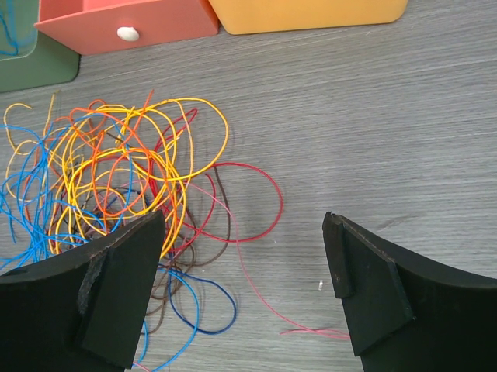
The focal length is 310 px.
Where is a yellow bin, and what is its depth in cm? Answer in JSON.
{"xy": [241, 15], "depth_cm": 29.0}
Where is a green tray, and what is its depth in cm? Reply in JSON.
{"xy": [43, 62], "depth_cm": 33.2}
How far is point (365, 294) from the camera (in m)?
0.103
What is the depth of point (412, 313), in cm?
7.4
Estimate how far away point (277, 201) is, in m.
0.286
